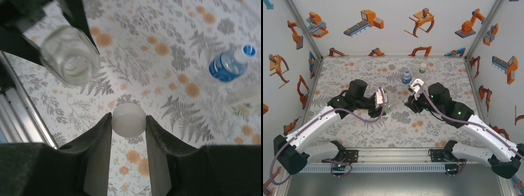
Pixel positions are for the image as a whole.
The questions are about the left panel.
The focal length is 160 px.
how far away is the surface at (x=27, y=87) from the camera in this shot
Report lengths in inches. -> about 16.7 inches
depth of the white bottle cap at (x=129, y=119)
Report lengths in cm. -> about 14.9 centimeters
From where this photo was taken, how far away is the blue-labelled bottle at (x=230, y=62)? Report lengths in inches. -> about 12.9 inches
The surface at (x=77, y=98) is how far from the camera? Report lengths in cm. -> about 42.3 centimeters
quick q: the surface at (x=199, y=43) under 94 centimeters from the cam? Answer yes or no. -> yes
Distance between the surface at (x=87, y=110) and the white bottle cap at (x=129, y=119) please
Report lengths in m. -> about 0.291 meters
